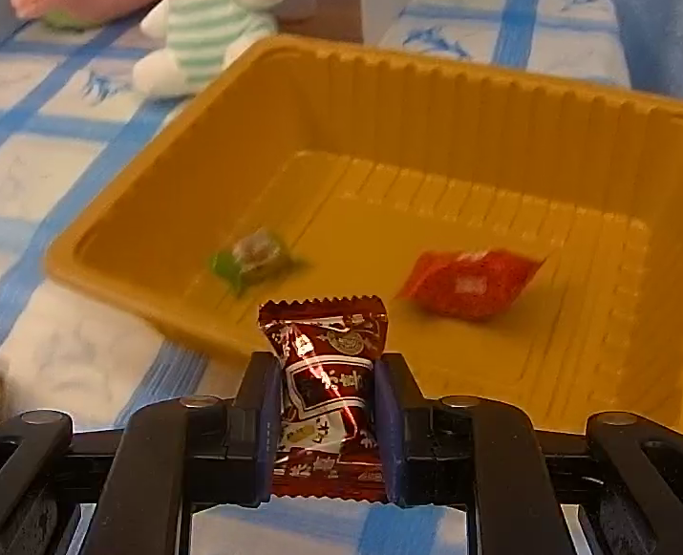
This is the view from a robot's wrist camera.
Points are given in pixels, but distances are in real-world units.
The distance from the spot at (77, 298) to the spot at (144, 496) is 325 mm.
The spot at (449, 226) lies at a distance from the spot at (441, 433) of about 292 mm.
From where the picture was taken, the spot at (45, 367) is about 343 mm away.
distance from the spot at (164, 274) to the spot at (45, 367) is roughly 79 mm
